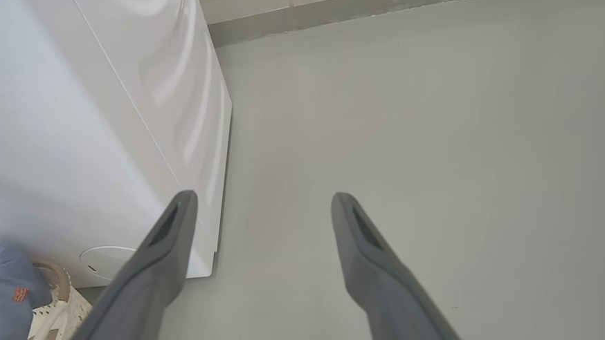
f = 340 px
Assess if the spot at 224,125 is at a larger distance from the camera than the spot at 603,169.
yes
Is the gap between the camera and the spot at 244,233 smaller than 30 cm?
no
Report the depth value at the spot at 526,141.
Estimated at 55.4 cm.
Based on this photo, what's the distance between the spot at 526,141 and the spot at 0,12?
Close to 65.1 cm.
